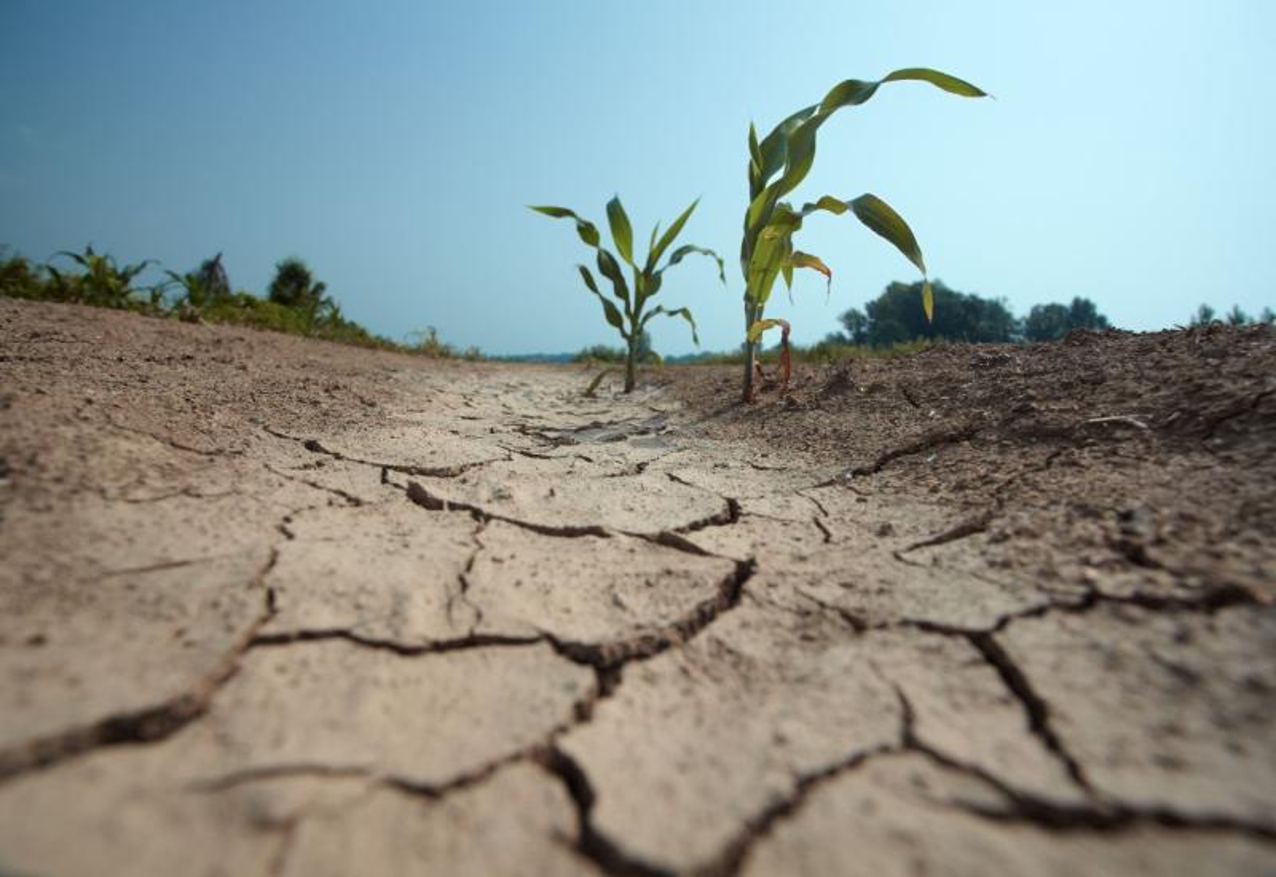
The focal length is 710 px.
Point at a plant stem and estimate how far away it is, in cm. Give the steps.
Position in the image: (750, 350)
Opposite edges: (747, 291), (748, 402)
Size in the image = √((748 - 747)² + (402 - 291)²) = 111 px
Real size ≈ 13.7 cm
Distance = focal length · real size / size in the image = 710 · 13.7 / 111 = 87.6 cm
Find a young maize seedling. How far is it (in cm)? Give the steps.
Position in the image: (785, 220)
Opposite edges: (744, 393), (897, 70)
Size in the image = √((897 - 744)² + (393 - 70)²) = 357 px
Real size ≈ 39.8 cm
Distance = focal length · real size / size in the image = 710 · 39.8 / 357 = 79.2 cm
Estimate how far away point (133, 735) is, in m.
0.312
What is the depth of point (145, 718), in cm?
31.6
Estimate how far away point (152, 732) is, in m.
0.314
